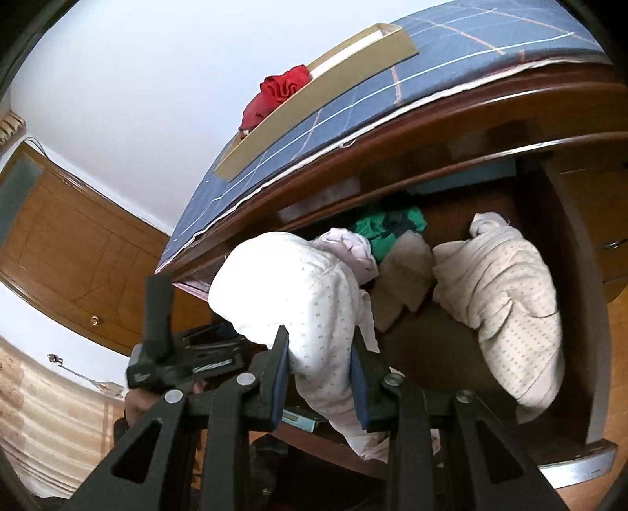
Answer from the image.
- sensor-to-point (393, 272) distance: 22 centimetres
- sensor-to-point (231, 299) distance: 13 centimetres
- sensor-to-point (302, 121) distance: 22 centimetres
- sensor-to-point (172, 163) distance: 84 centimetres
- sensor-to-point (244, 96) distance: 57 centimetres
